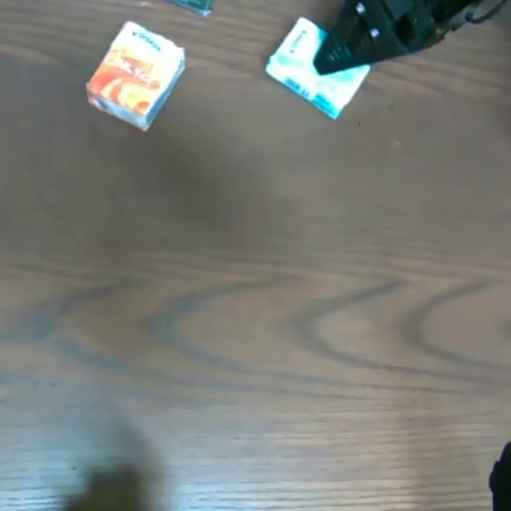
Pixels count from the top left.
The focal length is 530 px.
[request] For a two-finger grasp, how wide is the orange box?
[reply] Approximately 57 millimeters.
